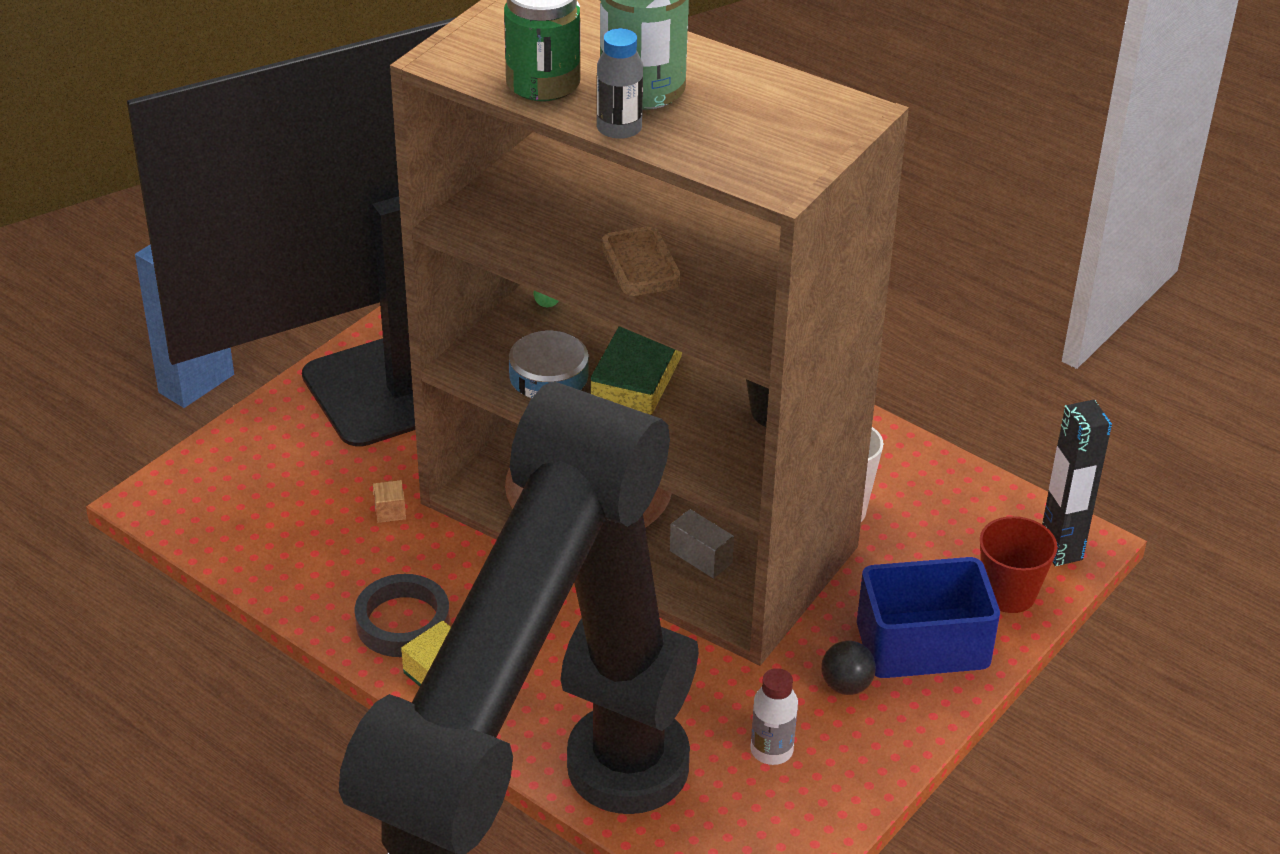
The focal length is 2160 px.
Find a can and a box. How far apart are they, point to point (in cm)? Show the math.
Can: at (547, 362), depth: about 229.8 cm
Box: at (1076, 478), depth: about 233.0 cm
Gap in the image plane: about 58.2 cm
Depth gap = 233.0 - 229.8 = 3.2 cm
Distance = sqrt(gap in the image plane^2 + depth gap^2) = sqrt(58.2^2 + 3.2^2) = 58.3 cm
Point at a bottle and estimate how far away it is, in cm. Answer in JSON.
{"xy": [774, 718], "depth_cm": 214.9}
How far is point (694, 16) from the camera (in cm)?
496.8
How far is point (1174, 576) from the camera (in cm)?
362.7
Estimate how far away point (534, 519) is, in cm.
174.6
